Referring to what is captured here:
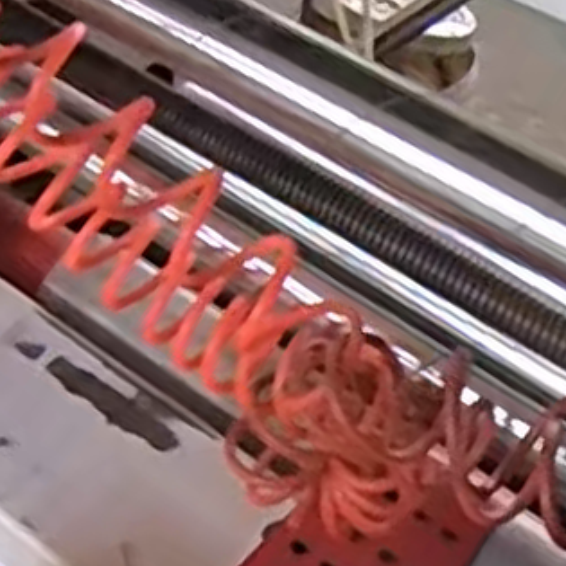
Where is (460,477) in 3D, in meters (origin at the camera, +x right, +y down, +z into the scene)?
(0.099, 0.107, 0.677)

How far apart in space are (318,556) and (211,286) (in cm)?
20.9

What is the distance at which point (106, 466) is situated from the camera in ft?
2.92

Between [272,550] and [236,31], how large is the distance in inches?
14.14

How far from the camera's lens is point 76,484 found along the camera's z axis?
0.88 metres

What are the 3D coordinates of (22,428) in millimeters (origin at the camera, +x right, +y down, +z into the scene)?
(-194, 107, 914)

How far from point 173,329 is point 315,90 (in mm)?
191

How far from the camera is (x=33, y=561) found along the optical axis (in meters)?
0.85

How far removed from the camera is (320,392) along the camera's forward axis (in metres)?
0.70

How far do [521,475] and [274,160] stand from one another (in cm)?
29.0

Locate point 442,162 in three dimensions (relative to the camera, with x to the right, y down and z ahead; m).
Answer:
(0.090, -0.068, 0.669)

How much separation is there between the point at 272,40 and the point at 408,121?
10.0cm

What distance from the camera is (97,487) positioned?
0.88 m

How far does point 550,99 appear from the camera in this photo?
2.45 meters

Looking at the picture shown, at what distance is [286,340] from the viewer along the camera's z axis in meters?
0.76

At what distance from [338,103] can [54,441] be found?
367mm

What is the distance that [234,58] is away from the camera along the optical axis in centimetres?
73.0

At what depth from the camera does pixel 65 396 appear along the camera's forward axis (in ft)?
3.06
